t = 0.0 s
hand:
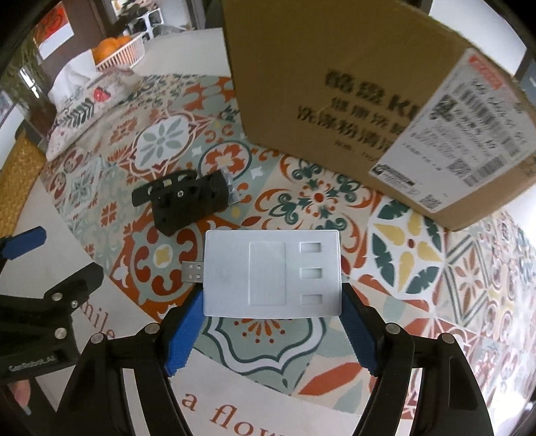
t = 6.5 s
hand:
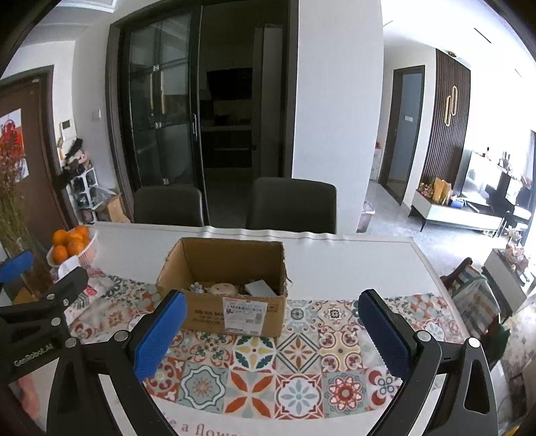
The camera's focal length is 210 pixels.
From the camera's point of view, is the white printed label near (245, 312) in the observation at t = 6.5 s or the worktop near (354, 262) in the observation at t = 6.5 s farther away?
The worktop.
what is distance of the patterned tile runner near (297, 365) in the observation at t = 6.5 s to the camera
34.1 centimeters.
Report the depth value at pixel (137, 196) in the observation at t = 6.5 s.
82.7 centimeters.
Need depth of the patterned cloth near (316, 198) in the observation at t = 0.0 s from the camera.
17.0 centimeters.
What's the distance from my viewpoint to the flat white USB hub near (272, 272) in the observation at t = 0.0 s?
10.7 centimeters.
